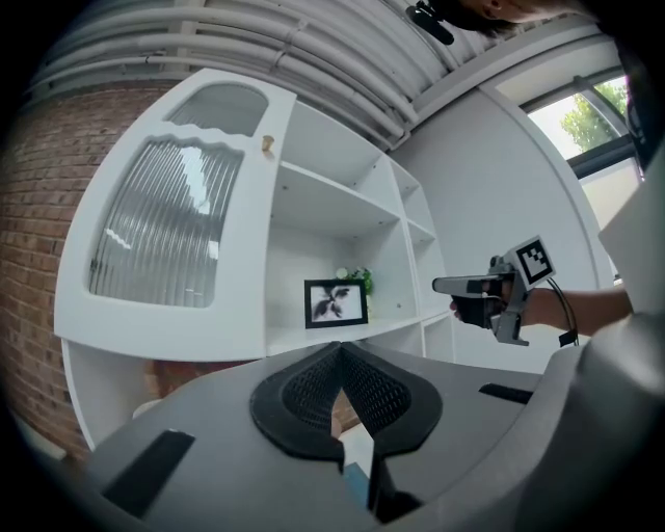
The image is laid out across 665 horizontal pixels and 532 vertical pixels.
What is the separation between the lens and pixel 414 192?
29.26 inches

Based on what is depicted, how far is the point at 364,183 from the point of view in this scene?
2.116 ft

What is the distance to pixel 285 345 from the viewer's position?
0.199 m

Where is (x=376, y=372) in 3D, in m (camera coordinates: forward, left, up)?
(0.070, -0.021, -0.055)

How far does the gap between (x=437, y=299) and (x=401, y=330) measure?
287 mm

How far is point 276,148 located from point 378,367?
0.351m

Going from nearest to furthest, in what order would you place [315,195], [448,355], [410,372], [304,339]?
[410,372]
[304,339]
[315,195]
[448,355]

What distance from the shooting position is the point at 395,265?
48.5 centimetres

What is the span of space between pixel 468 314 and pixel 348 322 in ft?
0.828

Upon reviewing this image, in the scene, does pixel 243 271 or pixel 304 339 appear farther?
pixel 304 339

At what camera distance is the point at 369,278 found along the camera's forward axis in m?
0.521

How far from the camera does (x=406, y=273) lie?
0.447 meters

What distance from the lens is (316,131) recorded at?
454 mm

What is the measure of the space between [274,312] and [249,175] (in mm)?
345

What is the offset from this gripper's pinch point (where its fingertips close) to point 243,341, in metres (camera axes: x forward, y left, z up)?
(0.048, 0.115, -0.036)

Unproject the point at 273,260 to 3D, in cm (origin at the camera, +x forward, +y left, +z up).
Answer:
(44.9, 18.3, 1.4)

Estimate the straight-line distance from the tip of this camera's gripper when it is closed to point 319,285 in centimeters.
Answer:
27.0

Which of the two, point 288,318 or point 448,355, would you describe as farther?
point 448,355

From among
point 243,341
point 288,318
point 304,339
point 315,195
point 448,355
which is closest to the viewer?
point 243,341

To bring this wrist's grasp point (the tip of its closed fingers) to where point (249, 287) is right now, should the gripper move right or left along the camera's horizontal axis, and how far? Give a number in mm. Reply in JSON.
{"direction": "left", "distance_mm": 112}

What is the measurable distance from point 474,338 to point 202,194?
1140mm

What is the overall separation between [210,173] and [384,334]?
0.610 meters

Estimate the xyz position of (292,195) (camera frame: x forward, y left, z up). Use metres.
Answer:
(0.354, 0.103, 0.166)

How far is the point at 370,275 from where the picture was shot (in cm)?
56.4

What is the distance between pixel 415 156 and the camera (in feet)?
3.538

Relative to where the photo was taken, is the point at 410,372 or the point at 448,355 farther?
the point at 448,355

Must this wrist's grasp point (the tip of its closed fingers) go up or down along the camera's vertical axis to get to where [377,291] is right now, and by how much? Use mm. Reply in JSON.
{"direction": "down", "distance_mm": 39}
